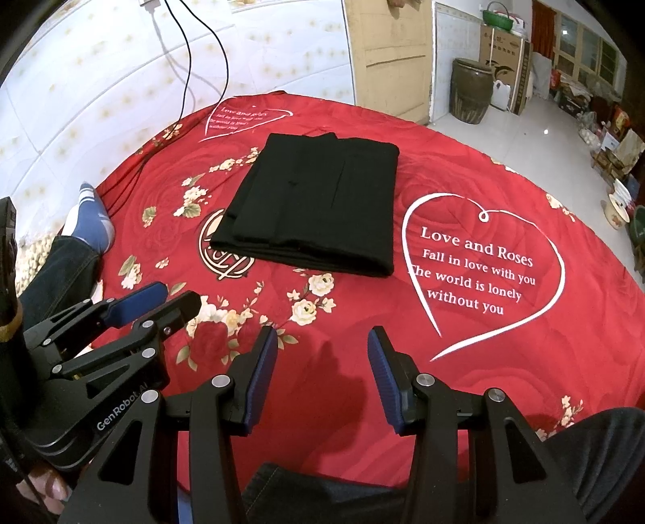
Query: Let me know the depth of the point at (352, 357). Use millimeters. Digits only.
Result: 208
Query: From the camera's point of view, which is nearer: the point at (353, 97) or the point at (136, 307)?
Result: point at (136, 307)
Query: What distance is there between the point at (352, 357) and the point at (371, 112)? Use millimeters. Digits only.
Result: 490
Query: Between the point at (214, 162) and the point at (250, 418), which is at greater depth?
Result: point at (214, 162)
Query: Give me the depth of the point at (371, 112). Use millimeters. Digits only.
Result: 450
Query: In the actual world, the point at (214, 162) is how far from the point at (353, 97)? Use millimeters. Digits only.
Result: 764
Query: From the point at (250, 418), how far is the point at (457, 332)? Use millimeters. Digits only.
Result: 201
